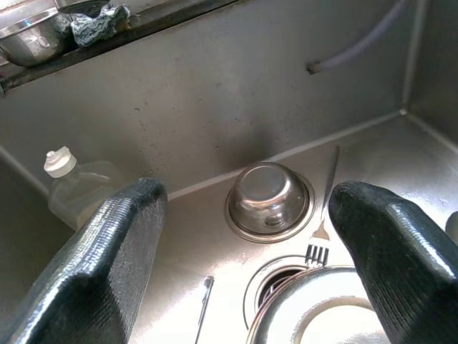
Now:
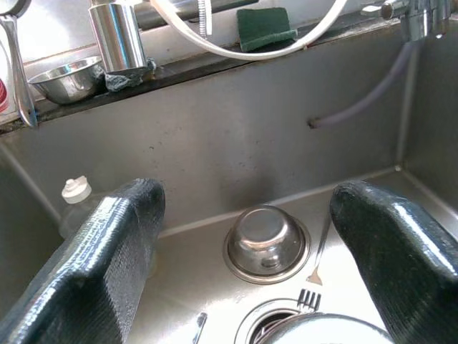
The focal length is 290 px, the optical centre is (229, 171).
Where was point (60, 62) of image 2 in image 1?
[18, 17]
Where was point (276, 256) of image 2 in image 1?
[280, 214]
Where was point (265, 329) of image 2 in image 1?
[273, 287]
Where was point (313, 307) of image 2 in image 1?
[321, 261]
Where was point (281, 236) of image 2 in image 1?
[284, 193]
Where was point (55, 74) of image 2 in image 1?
[13, 30]
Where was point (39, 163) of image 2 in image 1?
[14, 136]
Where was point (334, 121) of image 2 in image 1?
[335, 64]
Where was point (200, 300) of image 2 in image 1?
[205, 264]
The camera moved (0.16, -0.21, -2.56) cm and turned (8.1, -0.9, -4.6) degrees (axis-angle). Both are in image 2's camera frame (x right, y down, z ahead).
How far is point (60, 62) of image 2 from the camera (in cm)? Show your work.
Same point in image 1: (18, 17)
Lens distortion: small
With the camera's turn undone = (18, 17) rotated by (-8.1, 0.9, 4.6) degrees = (48, 53)
Disparity in x = 48 - 60 = -12 px
Pixels from centre = 48 - 229 = -181 px
Depth = (focal length × move right - pixels from centre × move ahead) / disparity = (290 × 0.16 - (-181) × (-2.56)) / (-12) = (46.4 - 463.36) / (-12) = -416.96 / (-12) = 34.7 cm
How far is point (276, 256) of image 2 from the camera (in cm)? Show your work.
Same point in image 1: (280, 214)
Lens distortion: small
With the camera's turn undone = (280, 214) rotated by (-8.1, 0.9, 4.6) degrees = (281, 262)
Disparity in y = 262 - 256 = 6 px, too small to triangulate
Depth by eye ≈ 36.3 cm
